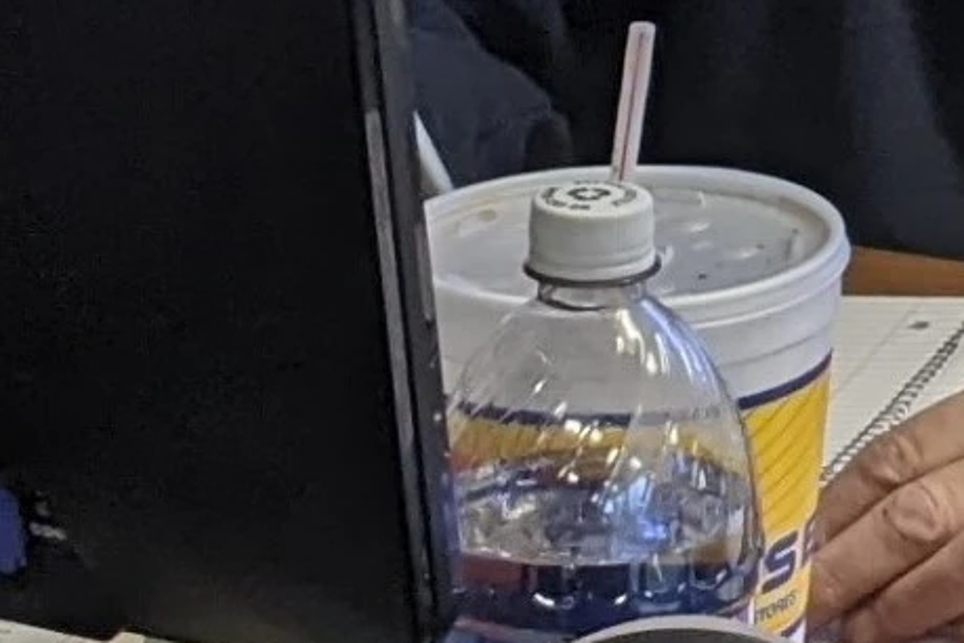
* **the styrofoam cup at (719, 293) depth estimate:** 165 cm
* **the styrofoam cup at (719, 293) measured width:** 12 cm
